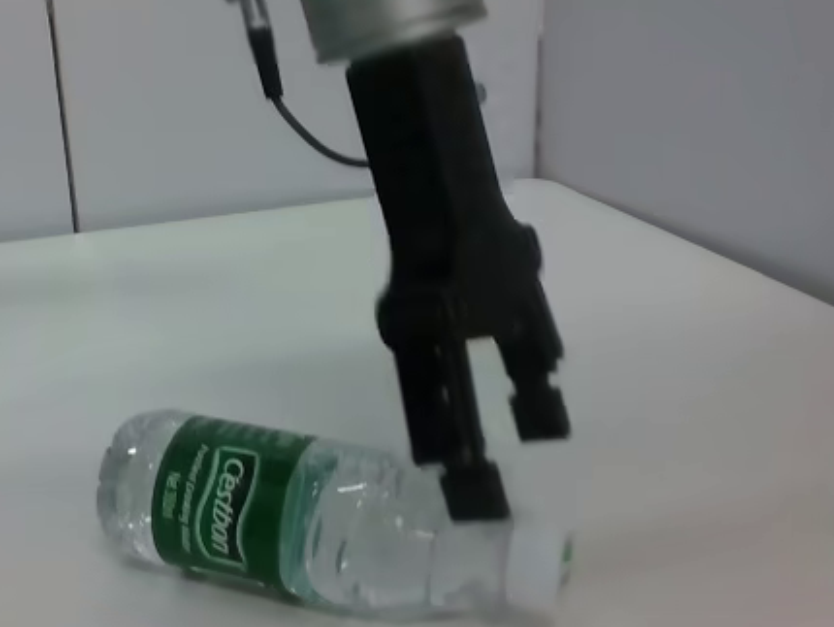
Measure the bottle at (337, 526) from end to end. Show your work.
True size ≈ 17.7 cm
Edge pixels: (101, 473), (565, 577)
Apparent size = √((565 − 101)² + (577 − 473)²) = 476 px
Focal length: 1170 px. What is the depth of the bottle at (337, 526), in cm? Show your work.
Depth = focal length × true size / apparent size = 1170 × 17.7 / 476 = 43.5 cm
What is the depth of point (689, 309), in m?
0.71
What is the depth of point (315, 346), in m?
0.69
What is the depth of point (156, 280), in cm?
81.3
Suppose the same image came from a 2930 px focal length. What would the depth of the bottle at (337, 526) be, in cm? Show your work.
Depth = focal length × true size / apparent size = 2930 × 17.7 / 476 = 109.0 cm
